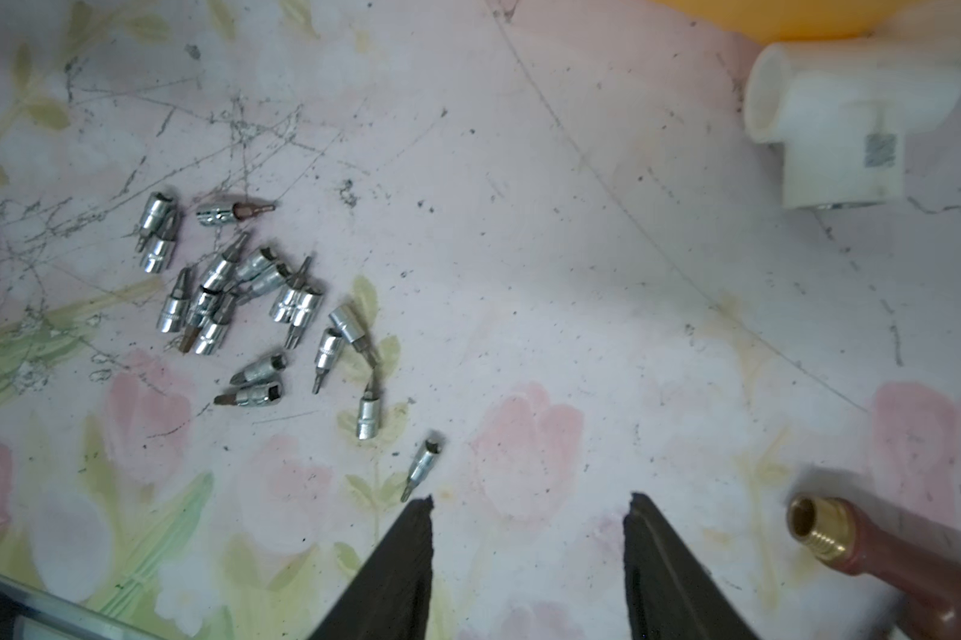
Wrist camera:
(1) Q: fingertip offset to the white pipe tee located at (846, 123) in gripper frame in cm? Number only. Positive means right and down and forward.
Solution: [+11.1, -7.3, +8.9]
(2) What lateral offset separates the brown tap fitting located at (951, 584) from the gripper's fingertips in cm? Number only. Positive means right.
Solution: +17.2
(3) How far in front of the end effector tip, along its axis, is the brown tap fitting located at (951, 584) in cm? Number only.
Solution: 3.5
